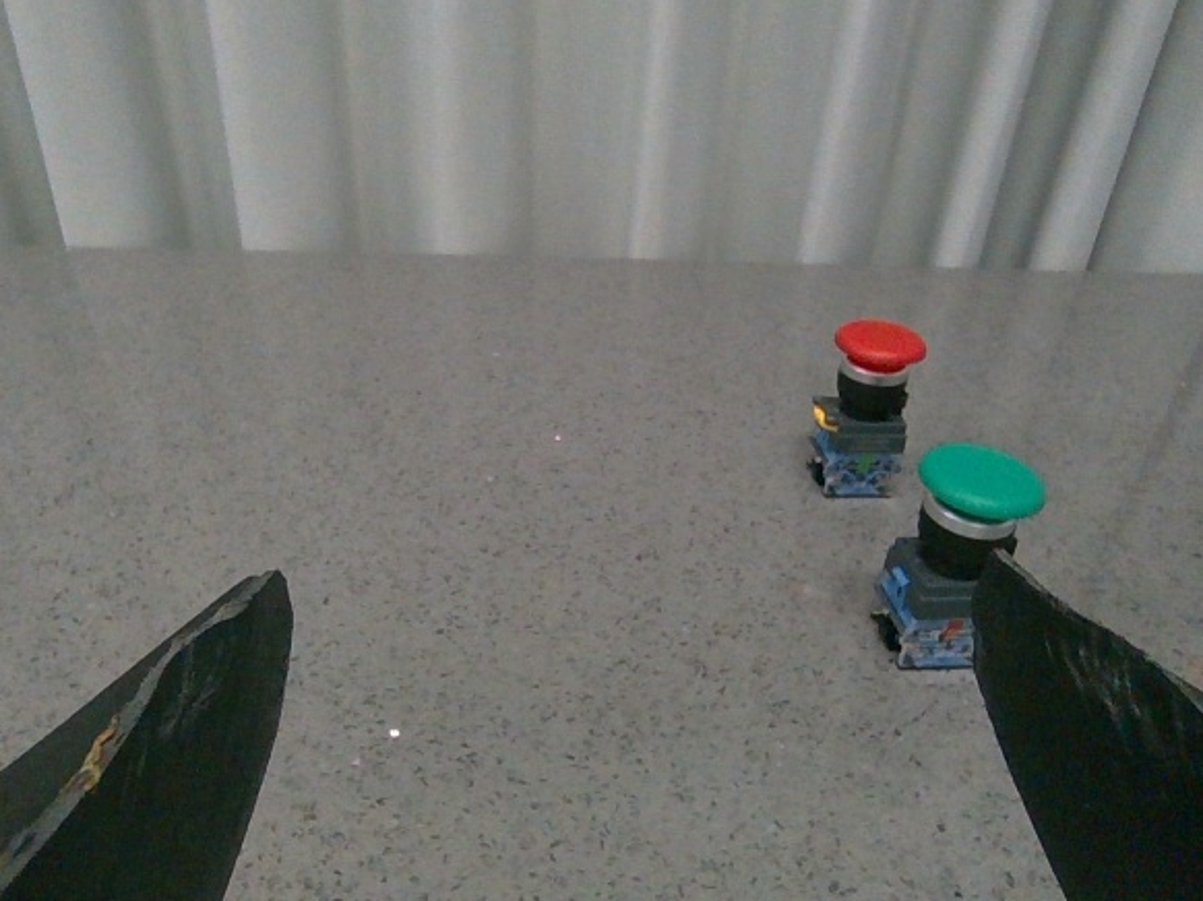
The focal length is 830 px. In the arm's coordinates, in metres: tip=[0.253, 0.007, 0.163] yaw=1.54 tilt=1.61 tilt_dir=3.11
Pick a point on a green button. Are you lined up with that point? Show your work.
Green button: pixel (980, 482)
Going straight down, the gripper lands: below the picture
Offset right in the picture ~ 0.134 m
Offset up in the picture ~ 0.140 m
Picture right, in the arm's axes = (cos(yaw), sin(yaw)) = (cos(1.54), sin(1.54)) = (0.031, 1.000)
Picture up, in the arm's axes = (-sin(yaw), cos(yaw)) = (-1.000, 0.031)
Move = offset right * picture right + offset up * picture up = 0.134 * (0.031, 1.000) + 0.140 * (-1.000, 0.031) = (-0.136, 0.138) m
Target = tip + move = (0.253, 0.007) + (-0.136, 0.138) = (0.117, 0.145) m
Length of the move = sqrt((-0.136)**2 + 0.138**2) = 0.194 m
Lined up (within 0.02 m)? 0.194 >= 0.02, so no
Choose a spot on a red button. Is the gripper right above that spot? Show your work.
Red button: pixel (883, 348)
Going straight down, the gripper lands: below the picture
Offset right in the picture ~ 0.141 m
Offset up in the picture ~ 0.243 m
Picture right, in the arm's axes = (cos(yaw), sin(yaw)) = (cos(1.54), sin(1.54)) = (0.031, 1.000)
Picture up, in the arm's axes = (-sin(yaw), cos(yaw)) = (-1.000, 0.031)
Move = offset right * picture right + offset up * picture up = 0.141 * (0.031, 1.000) + 0.243 * (-1.000, 0.031) = (-0.239, 0.149) m
Target = tip + move = (0.253, 0.007) + (-0.239, 0.149) = (0.014, 0.156) m
Length of the move = sqrt((-0.239)**2 + 0.149**2) = 0.282 m
Lined up (within 0.02 m)? 0.282 >= 0.02, so no
